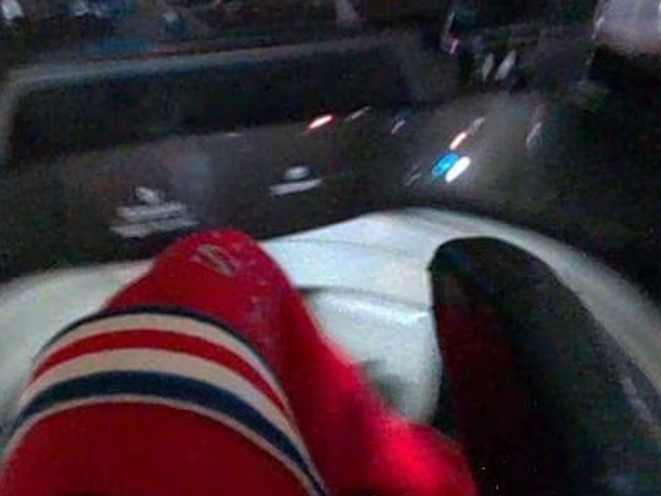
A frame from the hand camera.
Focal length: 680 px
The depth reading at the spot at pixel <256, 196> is 417 millimeters.
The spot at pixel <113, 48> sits 332 millimeters from the camera.
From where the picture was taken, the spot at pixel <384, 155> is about 436 millimeters away.
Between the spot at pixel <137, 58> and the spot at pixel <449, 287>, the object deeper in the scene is the spot at pixel <137, 58>.
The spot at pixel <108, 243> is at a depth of 389 millimeters.
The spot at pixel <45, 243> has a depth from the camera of 370 millimeters.
